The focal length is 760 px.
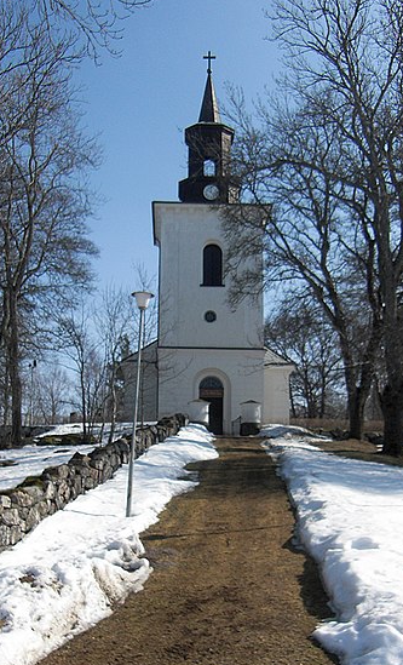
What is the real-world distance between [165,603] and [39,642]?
170 cm

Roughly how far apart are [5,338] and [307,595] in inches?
873

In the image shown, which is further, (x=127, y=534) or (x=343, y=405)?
(x=343, y=405)

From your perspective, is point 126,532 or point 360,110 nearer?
point 126,532

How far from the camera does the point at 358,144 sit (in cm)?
2277

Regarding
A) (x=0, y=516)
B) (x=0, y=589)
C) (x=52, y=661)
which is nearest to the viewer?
(x=52, y=661)

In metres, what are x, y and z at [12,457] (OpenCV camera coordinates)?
(-5.09, 3.36, 20.37)

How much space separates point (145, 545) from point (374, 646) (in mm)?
4733

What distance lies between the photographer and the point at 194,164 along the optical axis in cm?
3963

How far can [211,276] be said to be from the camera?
4073 centimetres

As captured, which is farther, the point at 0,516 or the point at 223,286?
the point at 223,286

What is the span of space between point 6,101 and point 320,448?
50.9 feet

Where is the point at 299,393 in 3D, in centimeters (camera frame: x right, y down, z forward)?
(785, 486, 6122)

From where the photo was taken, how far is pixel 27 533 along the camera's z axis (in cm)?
972

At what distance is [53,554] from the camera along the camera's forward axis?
8.68 meters

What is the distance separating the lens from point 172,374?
3875 cm

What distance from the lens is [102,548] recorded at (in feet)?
29.9

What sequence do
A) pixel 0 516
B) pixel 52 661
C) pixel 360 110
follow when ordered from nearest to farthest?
pixel 52 661 → pixel 0 516 → pixel 360 110

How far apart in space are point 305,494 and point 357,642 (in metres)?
7.24

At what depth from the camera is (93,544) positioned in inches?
366

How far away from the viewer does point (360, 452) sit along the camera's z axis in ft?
77.6

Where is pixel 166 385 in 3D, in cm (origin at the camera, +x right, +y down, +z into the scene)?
(-179, 272, 3879)

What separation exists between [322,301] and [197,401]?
11.7 m
